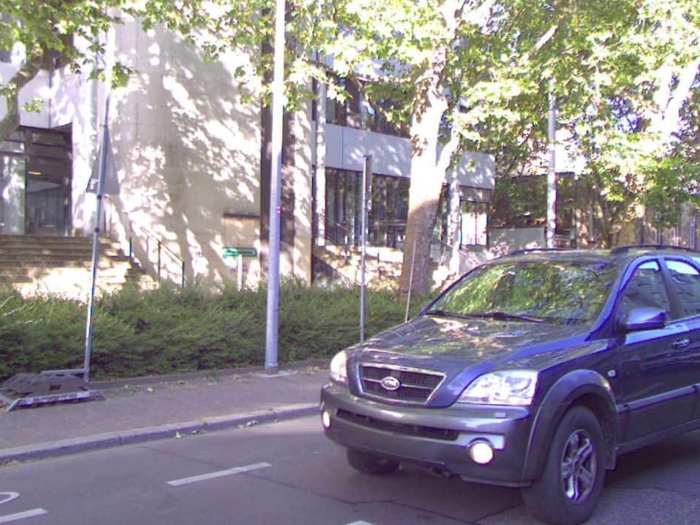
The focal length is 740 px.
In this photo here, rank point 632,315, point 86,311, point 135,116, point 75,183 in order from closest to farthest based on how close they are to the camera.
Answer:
point 632,315 < point 86,311 < point 135,116 < point 75,183

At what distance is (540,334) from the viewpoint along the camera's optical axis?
4.95 m

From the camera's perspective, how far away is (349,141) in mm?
30738

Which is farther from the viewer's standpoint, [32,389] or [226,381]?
[226,381]

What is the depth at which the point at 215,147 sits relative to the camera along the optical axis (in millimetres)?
19806

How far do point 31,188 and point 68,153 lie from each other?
2.17 m

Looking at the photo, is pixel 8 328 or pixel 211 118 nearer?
pixel 8 328

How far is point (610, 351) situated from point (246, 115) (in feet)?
55.1

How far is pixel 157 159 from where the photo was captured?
61.1ft

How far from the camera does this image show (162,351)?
9.76 m

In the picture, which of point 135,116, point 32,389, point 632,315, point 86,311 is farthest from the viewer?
point 135,116

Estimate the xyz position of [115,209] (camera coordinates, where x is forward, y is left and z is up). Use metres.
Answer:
(18.58, 6.08, 1.32)

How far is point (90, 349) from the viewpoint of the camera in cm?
865

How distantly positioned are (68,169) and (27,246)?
651 cm

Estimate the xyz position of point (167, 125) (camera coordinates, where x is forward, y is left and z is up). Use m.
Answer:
(18.75, 4.74, 3.43)

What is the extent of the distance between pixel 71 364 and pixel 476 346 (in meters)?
5.63

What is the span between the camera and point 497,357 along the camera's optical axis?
4.66m

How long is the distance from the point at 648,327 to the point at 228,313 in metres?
6.66

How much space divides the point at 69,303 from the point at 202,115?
1080 centimetres

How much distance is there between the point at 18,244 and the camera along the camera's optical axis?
52.8 feet

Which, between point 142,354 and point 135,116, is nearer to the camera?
point 142,354

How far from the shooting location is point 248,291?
12.6 m

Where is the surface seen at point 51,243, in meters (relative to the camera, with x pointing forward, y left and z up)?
(16.81, 7.08, 0.45)
